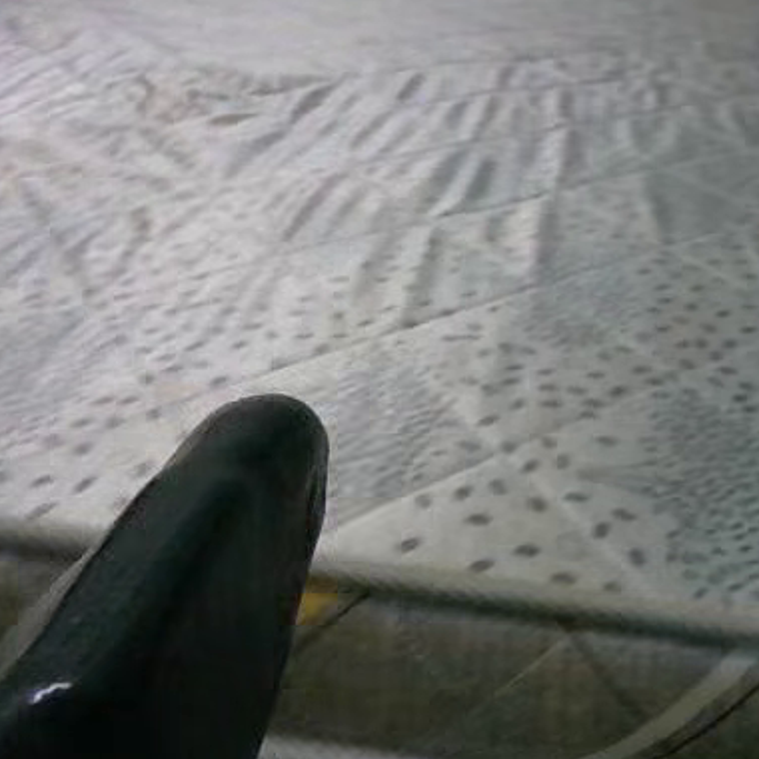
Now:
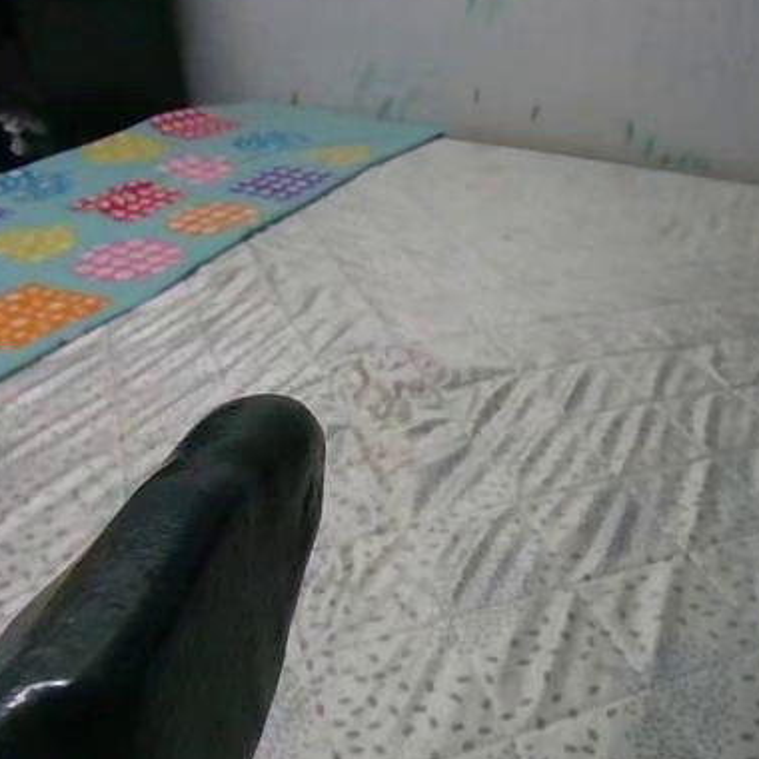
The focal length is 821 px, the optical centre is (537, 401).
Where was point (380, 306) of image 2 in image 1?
[161, 39]
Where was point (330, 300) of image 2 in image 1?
[95, 38]
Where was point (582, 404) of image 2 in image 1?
[416, 96]
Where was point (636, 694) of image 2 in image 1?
[519, 292]
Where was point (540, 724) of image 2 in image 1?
[409, 324]
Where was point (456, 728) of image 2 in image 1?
[303, 336]
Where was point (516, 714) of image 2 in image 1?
[377, 319]
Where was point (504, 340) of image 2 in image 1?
[317, 58]
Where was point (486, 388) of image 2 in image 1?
[301, 91]
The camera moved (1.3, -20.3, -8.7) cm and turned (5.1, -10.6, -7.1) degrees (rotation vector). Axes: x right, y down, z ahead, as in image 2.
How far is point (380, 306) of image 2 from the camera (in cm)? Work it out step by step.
In image 1: (161, 39)
Lens distortion: small
Without the rotation = (161, 39) rotated by (-5.1, 10.6, 7.1) degrees = (379, 111)
Parallax in y = 111 - 306 = -195 px
Pixels from centre = 111 - 401 = -290 px
Depth = (focal length * move down - pixels from centre * move ahead) / parallax = (821 * (-20.3) - (-290) * (-8.7)) / (-195) = (-16666.3 - 2523) / (-195) = -19189.3 / (-195) = 98.4 cm
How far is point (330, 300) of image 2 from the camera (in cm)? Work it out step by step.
In image 1: (95, 38)
Lens distortion: small
Without the rotation = (95, 38) rotated by (-5.1, 10.6, 7.1) degrees = (324, 107)
Parallax in y = 107 - 300 = -193 px
Pixels from centre = 107 - 401 = -294 px
Depth = (focal length * move down - pixels from centre * move ahead) / parallax = (821 * (-20.3) - (-294) * (-8.7)) / (-193) = (-16666.3 - 2557.8) / (-193) = -19224.1 / (-193) = 99.6 cm
